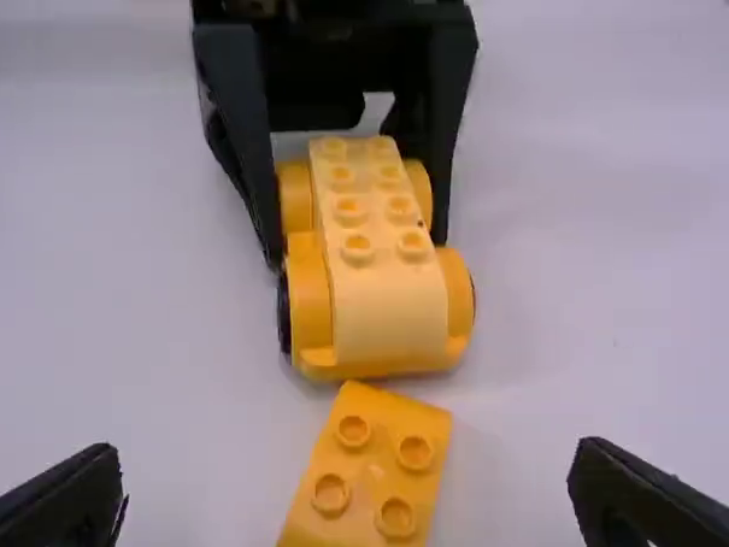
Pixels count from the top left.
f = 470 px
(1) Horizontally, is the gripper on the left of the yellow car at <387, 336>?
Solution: Yes.
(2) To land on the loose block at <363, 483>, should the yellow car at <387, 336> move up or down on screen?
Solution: Down.
